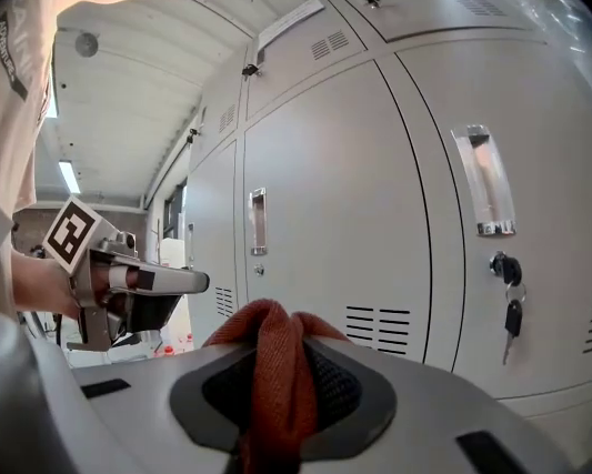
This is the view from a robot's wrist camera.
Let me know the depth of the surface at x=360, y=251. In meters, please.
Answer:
about 0.173 m
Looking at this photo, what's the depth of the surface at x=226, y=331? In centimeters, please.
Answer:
about 6.8 cm
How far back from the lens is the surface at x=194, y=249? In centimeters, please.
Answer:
about 41.6 cm
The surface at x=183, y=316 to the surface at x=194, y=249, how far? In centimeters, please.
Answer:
about 122.9 cm
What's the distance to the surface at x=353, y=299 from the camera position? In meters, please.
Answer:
about 0.172 m
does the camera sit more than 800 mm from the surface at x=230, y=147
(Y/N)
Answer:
N
